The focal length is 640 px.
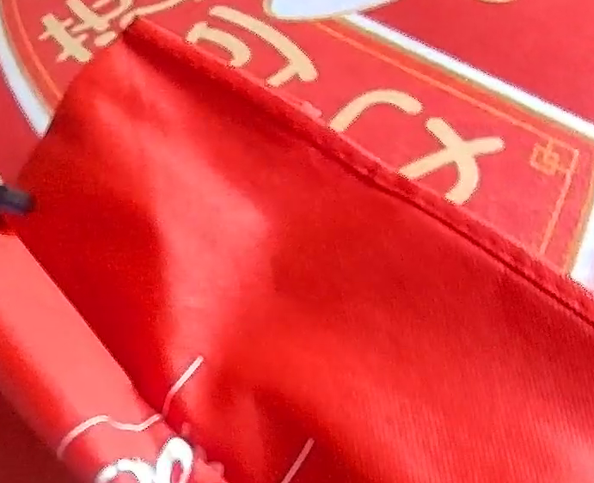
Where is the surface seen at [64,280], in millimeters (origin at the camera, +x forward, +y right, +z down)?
(200, -76, 12)

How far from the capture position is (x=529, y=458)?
0.154 metres

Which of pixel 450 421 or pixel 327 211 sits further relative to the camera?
pixel 327 211

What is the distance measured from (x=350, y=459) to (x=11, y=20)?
12.18 inches

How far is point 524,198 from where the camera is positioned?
20.6 cm

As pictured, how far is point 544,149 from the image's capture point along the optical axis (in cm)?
21.6

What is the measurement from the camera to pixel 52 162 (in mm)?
214

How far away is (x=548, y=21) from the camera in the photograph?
253 mm

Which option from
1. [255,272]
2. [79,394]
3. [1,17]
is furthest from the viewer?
[1,17]

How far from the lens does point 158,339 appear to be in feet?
0.598

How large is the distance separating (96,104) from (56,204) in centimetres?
3.9

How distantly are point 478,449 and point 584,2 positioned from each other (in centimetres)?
21.2

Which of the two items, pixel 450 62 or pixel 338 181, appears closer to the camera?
pixel 338 181

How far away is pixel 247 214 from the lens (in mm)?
199

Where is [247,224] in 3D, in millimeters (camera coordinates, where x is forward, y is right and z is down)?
(198, -15, -5)

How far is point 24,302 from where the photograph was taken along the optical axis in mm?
162

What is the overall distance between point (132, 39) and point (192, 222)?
78 mm
